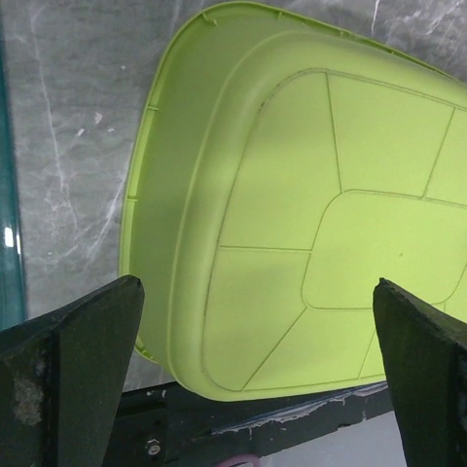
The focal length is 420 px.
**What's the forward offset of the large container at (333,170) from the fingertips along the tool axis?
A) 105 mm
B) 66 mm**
A

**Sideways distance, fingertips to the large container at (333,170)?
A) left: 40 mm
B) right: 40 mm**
B

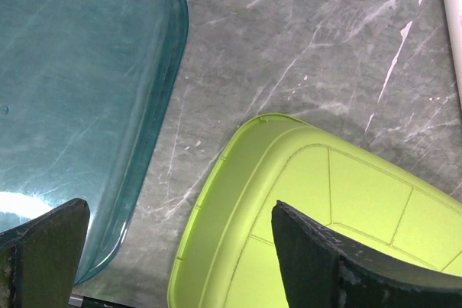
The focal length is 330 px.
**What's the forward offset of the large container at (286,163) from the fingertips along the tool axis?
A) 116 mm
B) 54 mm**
A

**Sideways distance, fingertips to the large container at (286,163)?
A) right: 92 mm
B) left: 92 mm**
A

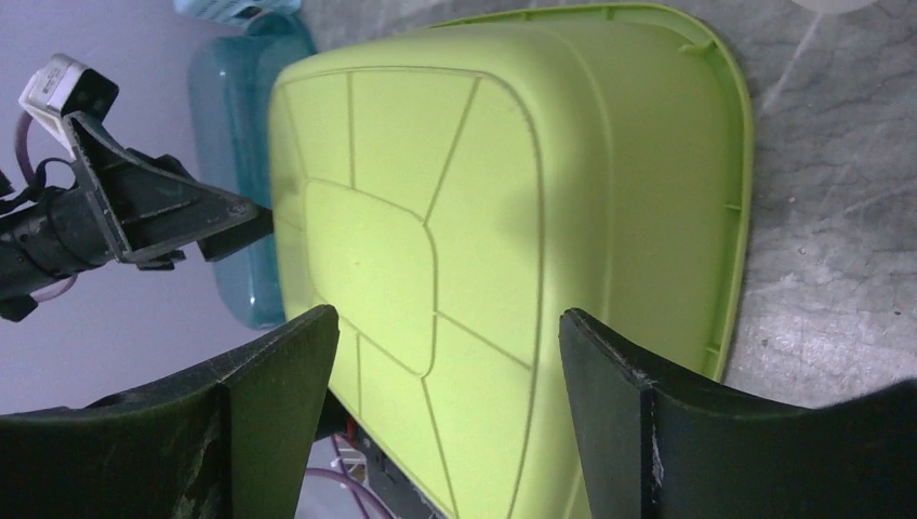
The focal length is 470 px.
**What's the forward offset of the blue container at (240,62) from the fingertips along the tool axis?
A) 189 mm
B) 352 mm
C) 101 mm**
B

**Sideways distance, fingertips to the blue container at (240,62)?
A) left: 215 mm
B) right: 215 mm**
A

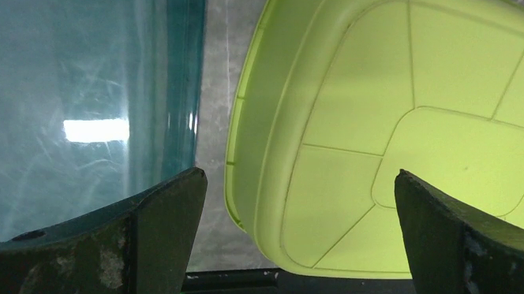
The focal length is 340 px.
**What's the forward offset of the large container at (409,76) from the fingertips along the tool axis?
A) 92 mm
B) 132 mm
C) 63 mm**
A

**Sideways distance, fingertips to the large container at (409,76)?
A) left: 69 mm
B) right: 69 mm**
B

